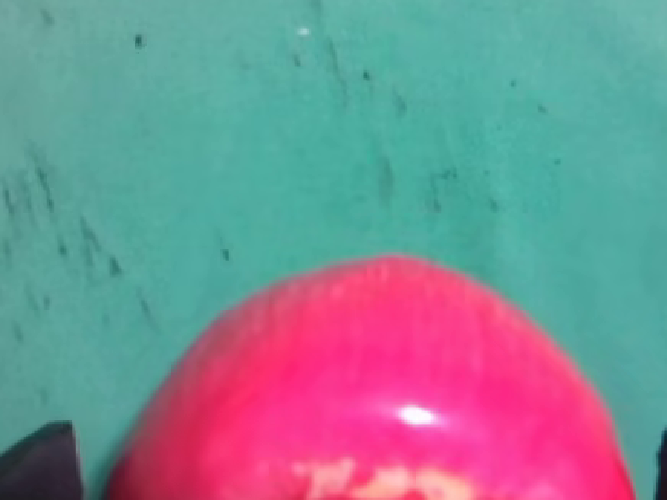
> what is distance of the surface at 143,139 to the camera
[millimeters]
around 147 millimeters
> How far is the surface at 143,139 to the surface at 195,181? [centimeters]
around 1.0 centimeters
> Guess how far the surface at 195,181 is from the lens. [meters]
around 0.147 meters
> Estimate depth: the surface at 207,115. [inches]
around 5.9 inches
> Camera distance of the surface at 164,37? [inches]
around 5.9 inches
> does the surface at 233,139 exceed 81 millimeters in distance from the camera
yes
